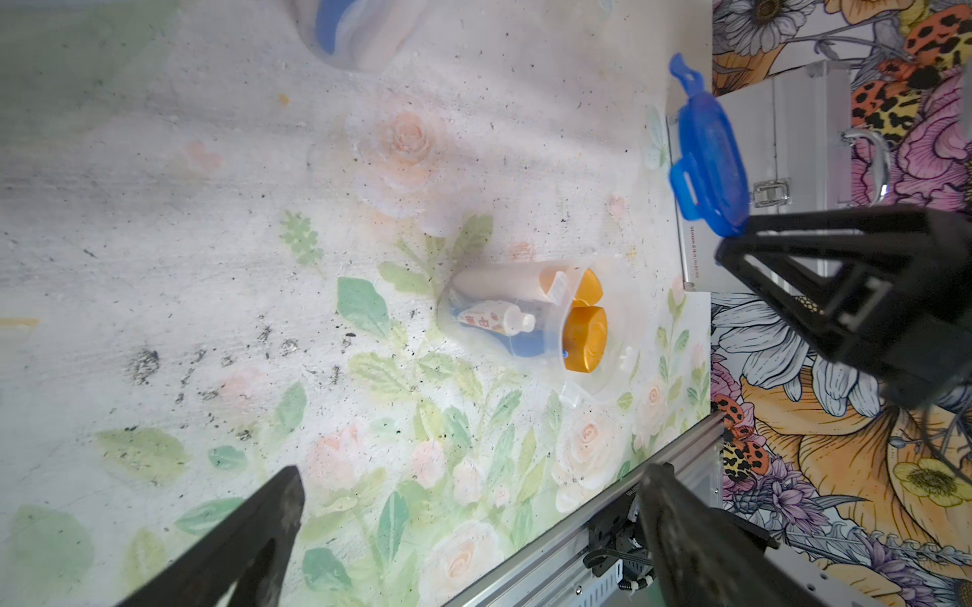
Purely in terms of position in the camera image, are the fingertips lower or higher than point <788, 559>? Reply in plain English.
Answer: In the camera image, the fingertips appear higher than point <788, 559>.
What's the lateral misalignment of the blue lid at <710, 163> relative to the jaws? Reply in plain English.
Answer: The lateral offset of the blue lid at <710, 163> from the gripper fingertips is 13.0 centimetres to the right.
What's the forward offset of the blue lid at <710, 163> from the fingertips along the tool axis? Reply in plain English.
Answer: To be level with the blue lid at <710, 163>, the gripper must still advance 13.7 centimetres.
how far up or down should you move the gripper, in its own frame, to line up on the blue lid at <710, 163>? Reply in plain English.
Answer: Looking through the wrist camera, the vertical separation between the gripper's forward line and the blue lid at <710, 163> is 6.4 centimetres up.
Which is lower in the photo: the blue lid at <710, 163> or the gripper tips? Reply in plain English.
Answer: The gripper tips are lower in the photo.
